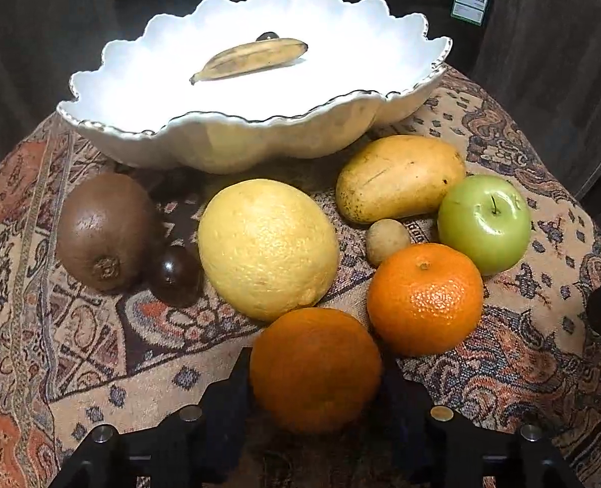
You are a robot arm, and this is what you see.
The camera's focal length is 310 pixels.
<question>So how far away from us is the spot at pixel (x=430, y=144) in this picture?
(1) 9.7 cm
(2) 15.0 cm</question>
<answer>(2) 15.0 cm</answer>
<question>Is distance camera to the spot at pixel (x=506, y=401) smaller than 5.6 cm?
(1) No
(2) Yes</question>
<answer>(1) No</answer>
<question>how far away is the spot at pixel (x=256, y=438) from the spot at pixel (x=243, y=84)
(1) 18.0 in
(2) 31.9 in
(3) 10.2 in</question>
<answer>(3) 10.2 in</answer>
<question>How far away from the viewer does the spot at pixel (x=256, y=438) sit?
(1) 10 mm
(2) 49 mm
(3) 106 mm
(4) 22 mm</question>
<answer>(3) 106 mm</answer>
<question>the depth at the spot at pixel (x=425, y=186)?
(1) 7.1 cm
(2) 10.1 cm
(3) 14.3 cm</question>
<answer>(3) 14.3 cm</answer>
